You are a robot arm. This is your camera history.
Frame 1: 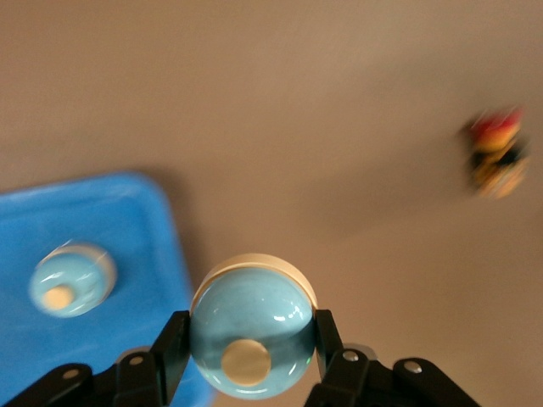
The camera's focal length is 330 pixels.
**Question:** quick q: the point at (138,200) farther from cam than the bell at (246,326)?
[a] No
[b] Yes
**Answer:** [b] Yes

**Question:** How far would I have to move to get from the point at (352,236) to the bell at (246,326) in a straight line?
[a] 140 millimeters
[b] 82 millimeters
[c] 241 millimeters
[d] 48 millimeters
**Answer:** [c] 241 millimeters

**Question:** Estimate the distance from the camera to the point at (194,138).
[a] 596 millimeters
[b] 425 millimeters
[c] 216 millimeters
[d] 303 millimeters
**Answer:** [d] 303 millimeters

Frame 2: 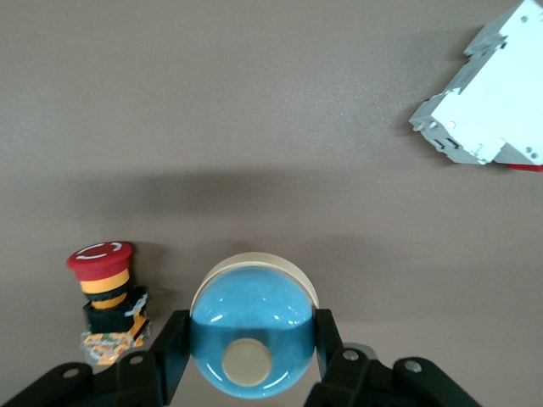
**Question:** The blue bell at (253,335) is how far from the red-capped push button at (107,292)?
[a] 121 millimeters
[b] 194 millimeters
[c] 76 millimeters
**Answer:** [a] 121 millimeters

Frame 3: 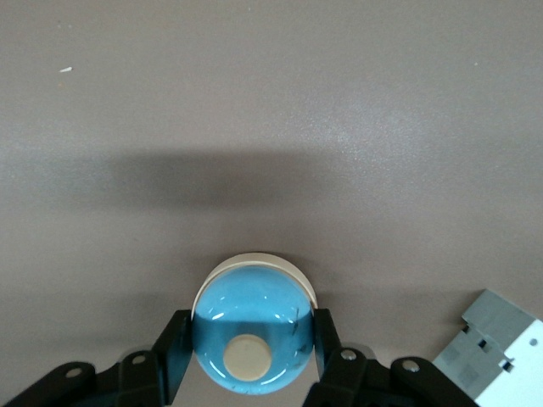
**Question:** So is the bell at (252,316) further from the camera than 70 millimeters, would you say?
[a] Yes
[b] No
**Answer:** [a] Yes

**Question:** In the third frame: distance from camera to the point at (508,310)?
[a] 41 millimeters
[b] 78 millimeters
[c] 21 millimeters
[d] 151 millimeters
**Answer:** [d] 151 millimeters

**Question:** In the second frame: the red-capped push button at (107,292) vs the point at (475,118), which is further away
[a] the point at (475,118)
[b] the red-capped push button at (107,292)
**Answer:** [b] the red-capped push button at (107,292)

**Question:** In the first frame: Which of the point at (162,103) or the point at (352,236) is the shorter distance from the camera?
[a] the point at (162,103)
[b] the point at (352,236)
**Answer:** [a] the point at (162,103)

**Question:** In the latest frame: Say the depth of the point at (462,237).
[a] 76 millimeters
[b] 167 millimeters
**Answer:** [b] 167 millimeters

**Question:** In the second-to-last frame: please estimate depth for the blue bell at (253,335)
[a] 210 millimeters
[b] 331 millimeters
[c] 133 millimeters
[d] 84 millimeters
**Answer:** [c] 133 millimeters

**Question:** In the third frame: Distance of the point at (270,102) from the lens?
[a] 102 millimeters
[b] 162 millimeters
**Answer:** [b] 162 millimeters

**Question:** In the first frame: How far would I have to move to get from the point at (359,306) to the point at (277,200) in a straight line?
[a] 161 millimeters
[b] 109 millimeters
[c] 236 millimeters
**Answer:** [a] 161 millimeters

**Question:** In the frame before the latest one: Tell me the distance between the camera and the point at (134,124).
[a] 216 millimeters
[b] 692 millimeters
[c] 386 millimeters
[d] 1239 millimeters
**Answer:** [a] 216 millimeters

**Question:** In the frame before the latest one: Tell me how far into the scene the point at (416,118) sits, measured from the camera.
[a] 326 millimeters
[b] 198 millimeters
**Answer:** [b] 198 millimeters

